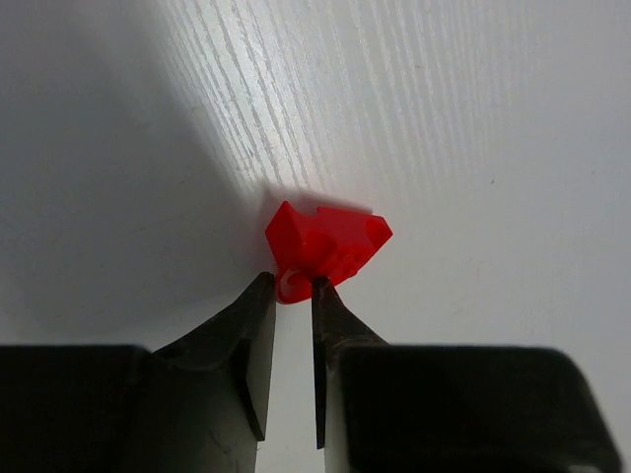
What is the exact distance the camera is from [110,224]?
127 mm

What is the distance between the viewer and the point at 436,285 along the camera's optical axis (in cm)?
19.7

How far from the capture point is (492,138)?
0.169 m

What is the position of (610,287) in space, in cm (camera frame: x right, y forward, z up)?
(20.6, 26.1, -3.2)

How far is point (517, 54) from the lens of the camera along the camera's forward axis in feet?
0.509

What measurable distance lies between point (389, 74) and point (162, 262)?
0.107 metres

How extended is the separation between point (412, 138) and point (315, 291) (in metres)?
0.076

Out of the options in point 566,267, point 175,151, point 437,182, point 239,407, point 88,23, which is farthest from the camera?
point 566,267

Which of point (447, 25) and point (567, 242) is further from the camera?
point (567, 242)

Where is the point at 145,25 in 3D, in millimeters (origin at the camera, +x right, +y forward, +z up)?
(-46, 107, 60)

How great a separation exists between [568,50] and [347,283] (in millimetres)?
138

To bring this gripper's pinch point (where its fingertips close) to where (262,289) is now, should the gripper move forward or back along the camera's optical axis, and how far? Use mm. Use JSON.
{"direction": "back", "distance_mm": 26}

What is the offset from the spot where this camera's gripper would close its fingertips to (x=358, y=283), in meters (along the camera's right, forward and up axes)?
(0.028, 0.027, -0.003)

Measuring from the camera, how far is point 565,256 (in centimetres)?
22.7

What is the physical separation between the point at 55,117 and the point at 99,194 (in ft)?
0.081

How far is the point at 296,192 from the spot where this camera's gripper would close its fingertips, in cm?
3.5

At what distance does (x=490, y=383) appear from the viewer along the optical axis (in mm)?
32

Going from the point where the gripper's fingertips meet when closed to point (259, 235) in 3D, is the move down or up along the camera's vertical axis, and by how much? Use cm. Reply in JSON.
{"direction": "up", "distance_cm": 1.9}

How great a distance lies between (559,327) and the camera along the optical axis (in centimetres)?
25.9

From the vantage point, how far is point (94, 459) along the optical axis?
3.2 cm

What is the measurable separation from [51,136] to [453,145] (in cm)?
14.5

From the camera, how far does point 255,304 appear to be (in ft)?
0.355

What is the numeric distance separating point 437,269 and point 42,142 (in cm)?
16.8

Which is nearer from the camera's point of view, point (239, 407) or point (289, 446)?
point (239, 407)

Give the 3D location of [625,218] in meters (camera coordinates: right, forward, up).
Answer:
(0.193, 0.232, 0.013)

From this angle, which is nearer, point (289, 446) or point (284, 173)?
point (284, 173)

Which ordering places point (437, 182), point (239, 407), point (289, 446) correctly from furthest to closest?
point (289, 446), point (437, 182), point (239, 407)
